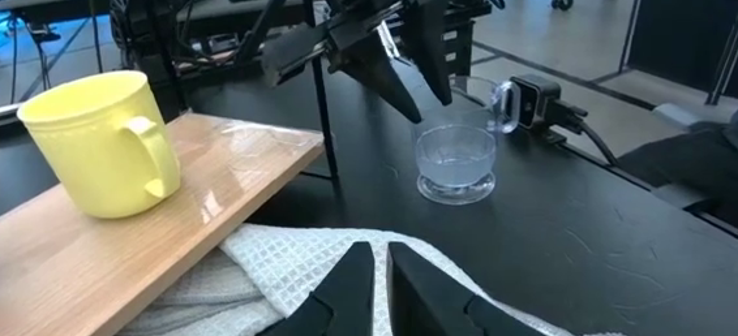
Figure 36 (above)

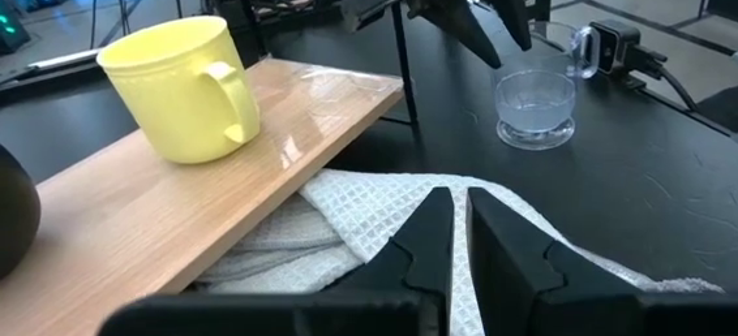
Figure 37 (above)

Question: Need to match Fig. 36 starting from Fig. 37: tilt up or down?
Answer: Up

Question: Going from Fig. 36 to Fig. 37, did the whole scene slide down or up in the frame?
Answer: Up

